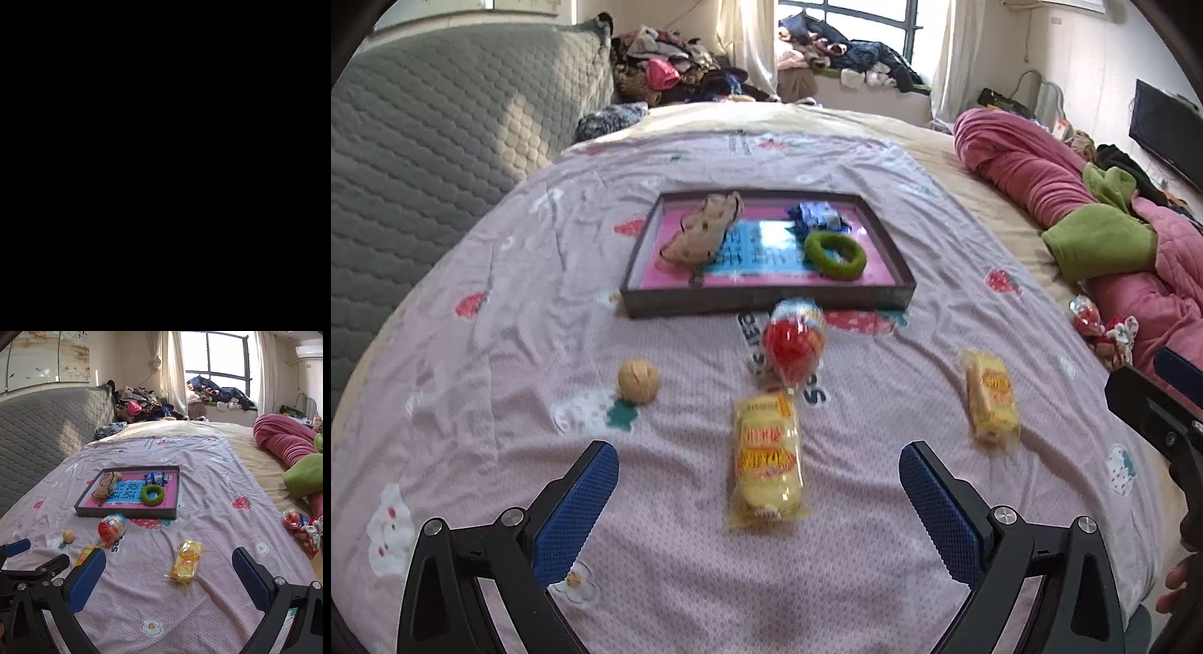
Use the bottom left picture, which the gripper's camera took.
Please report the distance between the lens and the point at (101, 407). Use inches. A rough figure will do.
54 in, roughly.
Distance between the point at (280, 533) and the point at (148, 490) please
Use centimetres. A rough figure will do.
Approximately 38 cm.
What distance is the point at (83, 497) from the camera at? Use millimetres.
Approximately 451 mm.
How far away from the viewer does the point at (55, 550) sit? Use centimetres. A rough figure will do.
Estimated at 29 cm.
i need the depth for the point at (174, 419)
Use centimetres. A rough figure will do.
188 cm from the camera.
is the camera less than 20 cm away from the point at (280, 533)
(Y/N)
N
